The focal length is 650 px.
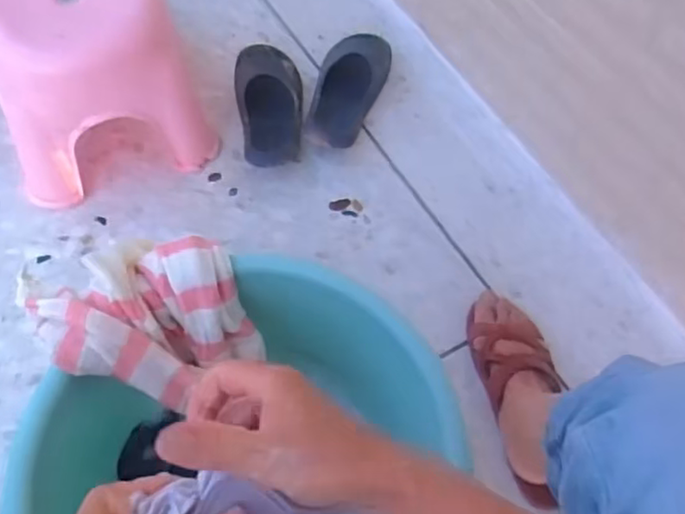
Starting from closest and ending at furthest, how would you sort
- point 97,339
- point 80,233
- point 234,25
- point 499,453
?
point 97,339 → point 499,453 → point 80,233 → point 234,25

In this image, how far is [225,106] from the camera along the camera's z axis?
3.227ft

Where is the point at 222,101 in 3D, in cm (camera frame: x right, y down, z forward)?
(-18.5, -24.0, 99.1)

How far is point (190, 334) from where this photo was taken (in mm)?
521

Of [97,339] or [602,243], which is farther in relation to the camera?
[602,243]

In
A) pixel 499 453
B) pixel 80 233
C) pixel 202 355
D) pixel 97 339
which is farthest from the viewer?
pixel 80 233

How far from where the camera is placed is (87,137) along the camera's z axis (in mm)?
927

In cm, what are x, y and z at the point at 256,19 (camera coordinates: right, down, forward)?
(-14.9, -41.3, 111.3)

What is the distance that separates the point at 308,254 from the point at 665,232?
17.96 inches

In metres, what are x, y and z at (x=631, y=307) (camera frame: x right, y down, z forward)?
(0.379, 0.066, 0.868)

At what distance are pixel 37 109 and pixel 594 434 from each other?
70.0cm

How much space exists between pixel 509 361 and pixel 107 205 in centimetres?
57.5

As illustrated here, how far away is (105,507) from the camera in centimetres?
33.6

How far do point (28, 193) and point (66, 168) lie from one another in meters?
0.102

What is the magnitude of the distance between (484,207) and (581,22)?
28.5cm

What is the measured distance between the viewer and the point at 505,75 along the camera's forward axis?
37.63 inches

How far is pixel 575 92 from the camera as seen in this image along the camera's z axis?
33.37 inches

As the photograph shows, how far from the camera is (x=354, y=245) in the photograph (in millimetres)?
901

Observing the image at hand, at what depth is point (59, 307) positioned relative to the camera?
0.489 metres

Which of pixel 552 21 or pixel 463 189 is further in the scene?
pixel 463 189

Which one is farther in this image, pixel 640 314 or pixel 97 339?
pixel 640 314

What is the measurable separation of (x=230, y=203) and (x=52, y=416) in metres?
0.479

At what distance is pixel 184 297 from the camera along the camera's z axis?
0.503 meters
